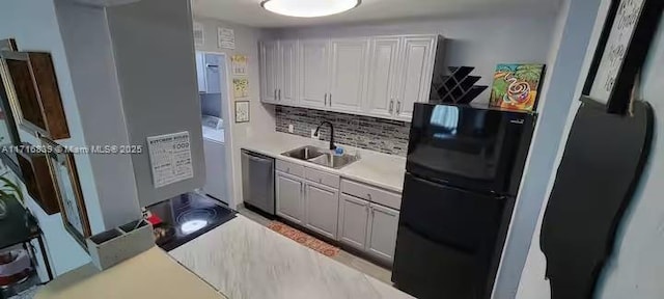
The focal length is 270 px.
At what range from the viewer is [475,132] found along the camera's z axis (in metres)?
1.72

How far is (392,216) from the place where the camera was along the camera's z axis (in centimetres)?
235

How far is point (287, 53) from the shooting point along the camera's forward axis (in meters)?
3.07

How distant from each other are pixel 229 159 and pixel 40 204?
2020 mm

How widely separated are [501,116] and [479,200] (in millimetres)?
563

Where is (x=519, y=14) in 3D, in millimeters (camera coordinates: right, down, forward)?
(1438, -1040, 2066)

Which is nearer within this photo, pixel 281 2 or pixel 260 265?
pixel 260 265

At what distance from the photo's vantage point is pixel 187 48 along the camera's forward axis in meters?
0.97

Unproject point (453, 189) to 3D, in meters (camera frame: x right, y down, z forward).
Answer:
(0.84, 0.28, 1.85)

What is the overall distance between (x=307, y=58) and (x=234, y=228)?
2.04m

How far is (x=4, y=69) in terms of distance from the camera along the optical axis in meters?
1.12

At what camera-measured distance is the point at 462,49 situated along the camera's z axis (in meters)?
2.37

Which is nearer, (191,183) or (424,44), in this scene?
(191,183)

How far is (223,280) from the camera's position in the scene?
1169mm

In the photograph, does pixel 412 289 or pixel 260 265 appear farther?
pixel 412 289

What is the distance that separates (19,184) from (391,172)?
2.79 metres

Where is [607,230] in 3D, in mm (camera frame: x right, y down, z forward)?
(409, 121, 399)

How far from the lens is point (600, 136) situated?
478 mm

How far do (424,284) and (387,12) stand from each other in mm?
2216

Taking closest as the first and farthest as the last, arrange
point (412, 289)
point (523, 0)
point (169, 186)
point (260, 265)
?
point (169, 186)
point (260, 265)
point (523, 0)
point (412, 289)

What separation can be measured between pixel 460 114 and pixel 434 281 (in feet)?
4.19

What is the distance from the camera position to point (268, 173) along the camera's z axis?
312cm

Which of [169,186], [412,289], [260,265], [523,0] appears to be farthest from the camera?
[412,289]
